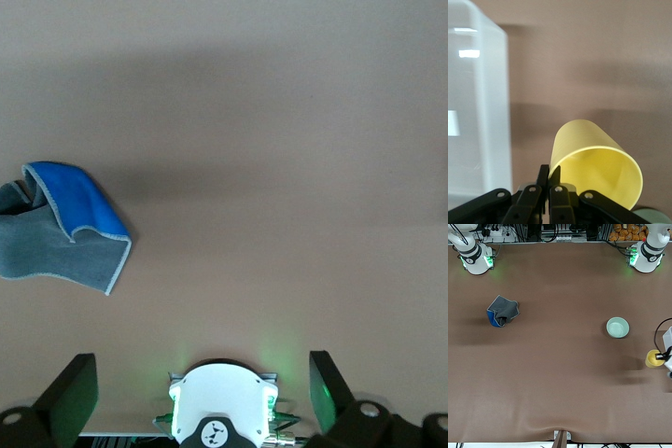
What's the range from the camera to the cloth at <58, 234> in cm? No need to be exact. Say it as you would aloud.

forty-five centimetres

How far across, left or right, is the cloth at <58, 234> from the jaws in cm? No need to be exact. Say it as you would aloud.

twenty centimetres to the left

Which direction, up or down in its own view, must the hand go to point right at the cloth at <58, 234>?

up

